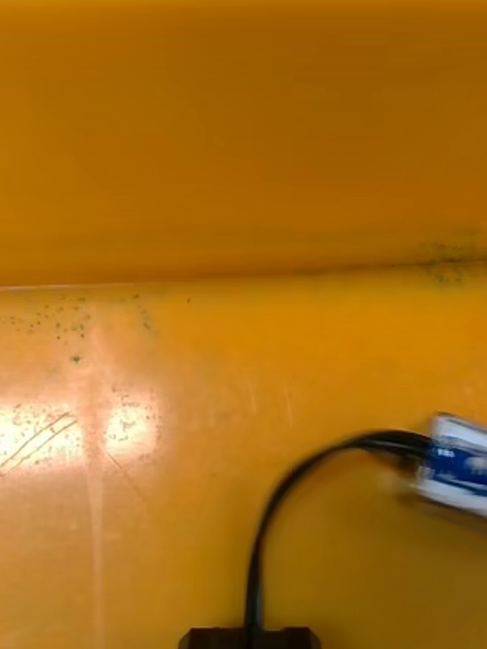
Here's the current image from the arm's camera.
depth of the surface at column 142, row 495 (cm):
11.1
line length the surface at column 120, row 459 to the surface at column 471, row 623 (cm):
7.2
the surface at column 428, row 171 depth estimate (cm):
9.6
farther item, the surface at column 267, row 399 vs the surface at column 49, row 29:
surface at column 267, row 399
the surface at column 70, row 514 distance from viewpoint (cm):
10.9
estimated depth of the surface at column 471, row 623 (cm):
10.5
